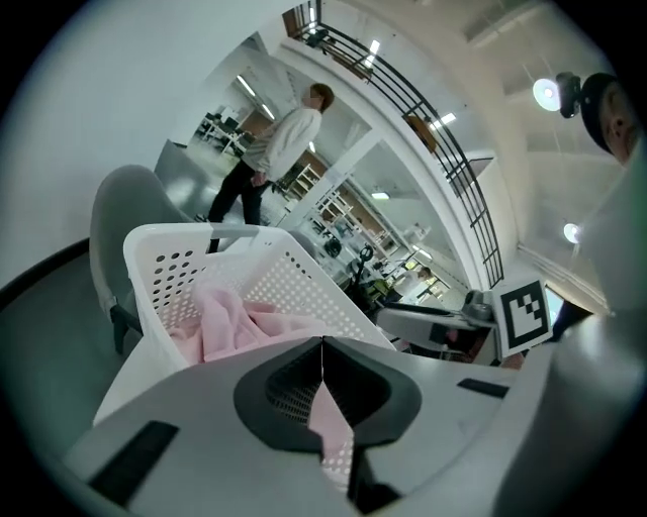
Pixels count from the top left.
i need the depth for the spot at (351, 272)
about 311 centimetres

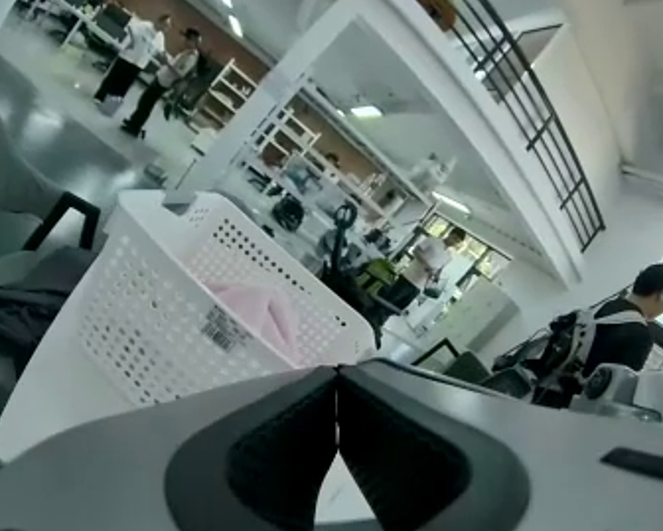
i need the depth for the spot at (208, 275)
about 52 centimetres

